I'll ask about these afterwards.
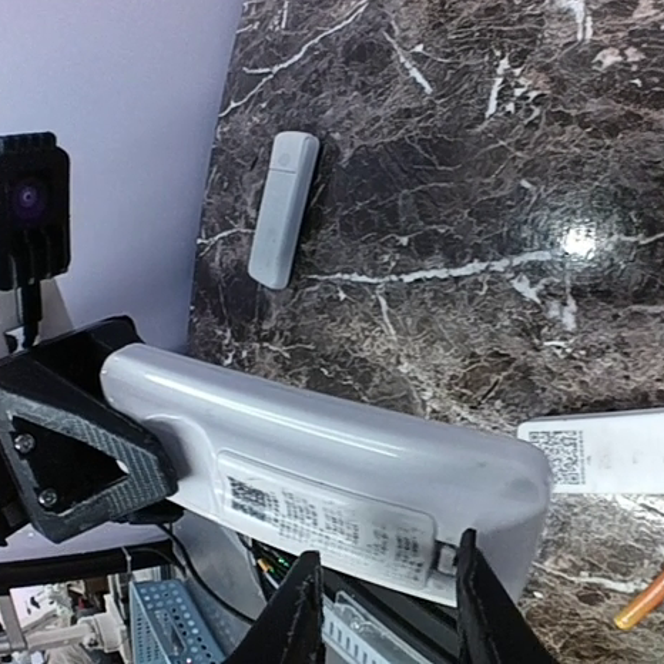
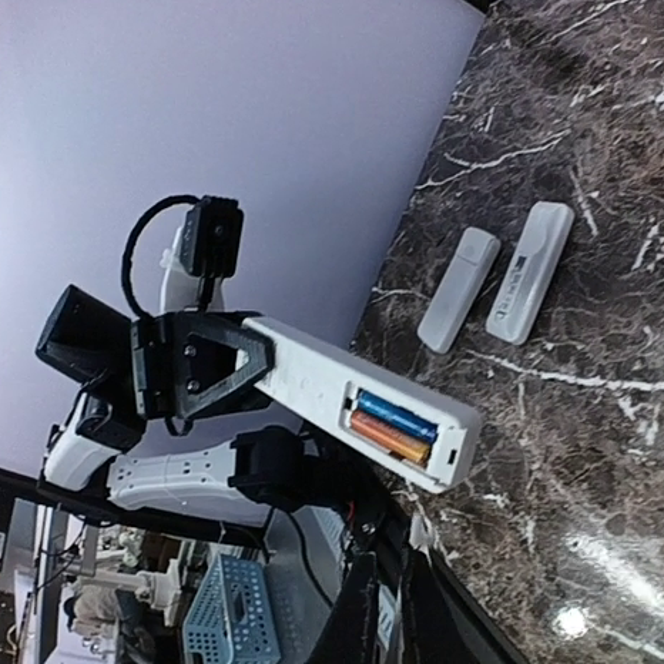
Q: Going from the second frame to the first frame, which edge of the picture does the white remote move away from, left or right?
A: right
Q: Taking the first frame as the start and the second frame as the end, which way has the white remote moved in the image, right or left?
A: right
